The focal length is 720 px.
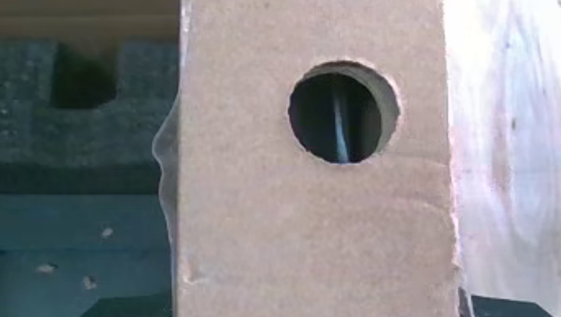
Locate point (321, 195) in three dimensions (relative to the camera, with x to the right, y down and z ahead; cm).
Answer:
(0.7, 0.7, 12.5)

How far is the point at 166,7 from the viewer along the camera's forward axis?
426 millimetres

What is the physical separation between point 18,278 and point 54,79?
13.7 centimetres

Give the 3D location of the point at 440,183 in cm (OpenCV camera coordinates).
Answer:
(2.8, 0.5, 12.6)

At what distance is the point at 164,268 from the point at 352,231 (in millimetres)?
374

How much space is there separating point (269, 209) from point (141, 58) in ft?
1.133

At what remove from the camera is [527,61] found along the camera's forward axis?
1149 millimetres

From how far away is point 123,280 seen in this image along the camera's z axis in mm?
476

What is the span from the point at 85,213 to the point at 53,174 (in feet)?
0.152

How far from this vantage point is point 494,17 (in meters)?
1.157

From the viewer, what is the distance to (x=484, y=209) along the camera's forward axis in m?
1.077

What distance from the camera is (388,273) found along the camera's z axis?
0.123 m

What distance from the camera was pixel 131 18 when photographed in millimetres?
436

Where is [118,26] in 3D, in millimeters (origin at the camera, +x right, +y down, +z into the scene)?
(-98, -78, 443)

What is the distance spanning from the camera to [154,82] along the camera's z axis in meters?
0.445

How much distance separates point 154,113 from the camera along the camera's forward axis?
1.423ft
